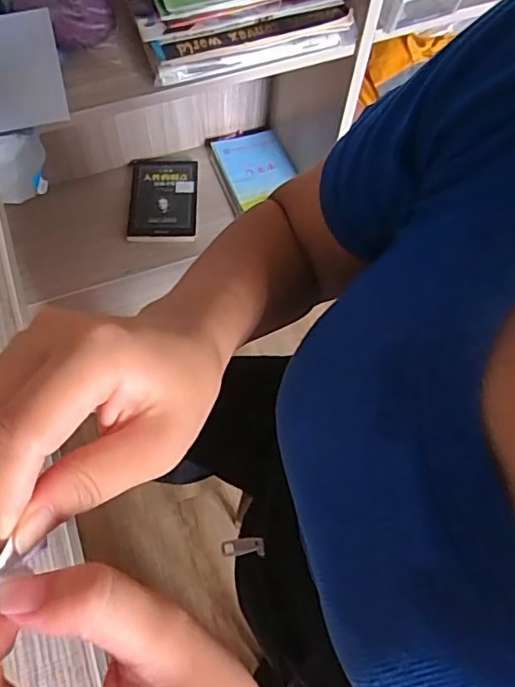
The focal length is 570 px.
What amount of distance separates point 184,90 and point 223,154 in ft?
1.517

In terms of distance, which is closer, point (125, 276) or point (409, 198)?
point (409, 198)

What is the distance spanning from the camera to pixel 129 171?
3.962 feet

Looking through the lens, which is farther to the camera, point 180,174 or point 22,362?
point 180,174

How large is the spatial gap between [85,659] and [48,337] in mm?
226

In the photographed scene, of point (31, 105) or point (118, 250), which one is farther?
point (118, 250)

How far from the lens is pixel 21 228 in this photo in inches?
42.93

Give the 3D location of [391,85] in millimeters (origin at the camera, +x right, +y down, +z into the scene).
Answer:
(257, -501, 1101)

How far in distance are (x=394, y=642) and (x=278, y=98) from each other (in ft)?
3.758

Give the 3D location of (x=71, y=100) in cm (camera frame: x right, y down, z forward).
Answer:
(-25.5, -33.2, 74.5)

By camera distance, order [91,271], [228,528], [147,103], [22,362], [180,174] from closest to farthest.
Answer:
[22,362] < [228,528] < [147,103] < [91,271] < [180,174]

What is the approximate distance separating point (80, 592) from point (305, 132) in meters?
1.198

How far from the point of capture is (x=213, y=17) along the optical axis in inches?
30.16

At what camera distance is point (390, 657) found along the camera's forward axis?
0.238m

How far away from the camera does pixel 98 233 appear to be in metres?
1.133

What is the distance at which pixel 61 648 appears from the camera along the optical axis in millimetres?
322

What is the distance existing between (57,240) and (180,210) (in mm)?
257

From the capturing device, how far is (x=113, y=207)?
1162 millimetres

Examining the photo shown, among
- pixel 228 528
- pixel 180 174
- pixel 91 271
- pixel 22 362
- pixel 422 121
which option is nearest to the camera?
pixel 22 362

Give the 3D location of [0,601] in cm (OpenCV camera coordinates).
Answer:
(-7.4, 7.3, 16.1)

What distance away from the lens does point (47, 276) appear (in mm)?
1077

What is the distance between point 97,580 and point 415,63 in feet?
3.834

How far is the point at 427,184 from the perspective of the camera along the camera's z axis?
28.2 cm
